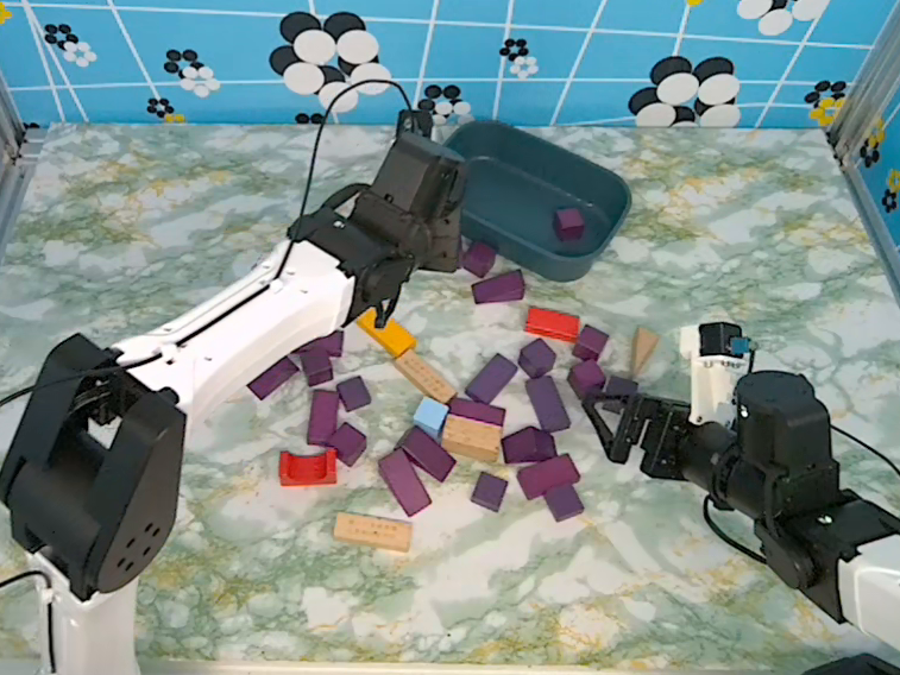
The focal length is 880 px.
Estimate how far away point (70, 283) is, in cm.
108.0
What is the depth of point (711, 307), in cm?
105.0
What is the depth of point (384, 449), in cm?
93.8
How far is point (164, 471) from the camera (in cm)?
49.2
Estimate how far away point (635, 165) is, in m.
1.20
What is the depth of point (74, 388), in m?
0.49
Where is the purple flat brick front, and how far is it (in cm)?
(535, 478), 91.7 cm
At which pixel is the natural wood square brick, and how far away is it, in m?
(463, 437), 0.918 m
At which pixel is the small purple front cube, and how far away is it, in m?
(488, 493), 0.899 m
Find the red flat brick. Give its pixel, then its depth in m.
(561, 326), 1.014 m
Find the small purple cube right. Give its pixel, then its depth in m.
(562, 502), 0.894 m
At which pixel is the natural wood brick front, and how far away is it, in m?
(359, 528), 0.871 m
